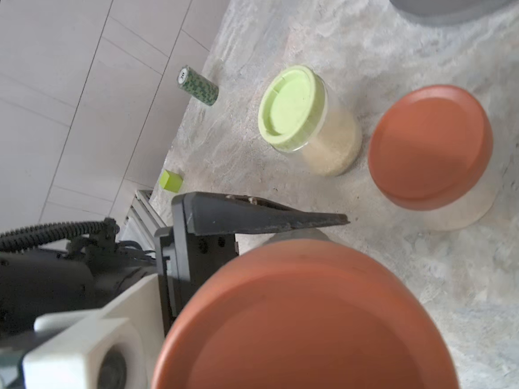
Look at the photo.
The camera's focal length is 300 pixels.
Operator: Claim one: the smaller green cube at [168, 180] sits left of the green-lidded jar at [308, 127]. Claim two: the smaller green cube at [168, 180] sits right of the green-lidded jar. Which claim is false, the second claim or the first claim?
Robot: the second claim
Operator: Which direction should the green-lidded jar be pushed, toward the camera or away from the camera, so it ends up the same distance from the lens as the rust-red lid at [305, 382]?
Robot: toward the camera
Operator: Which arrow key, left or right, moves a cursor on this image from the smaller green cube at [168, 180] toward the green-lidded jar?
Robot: right
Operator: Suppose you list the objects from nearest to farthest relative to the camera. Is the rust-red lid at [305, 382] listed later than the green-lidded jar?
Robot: no
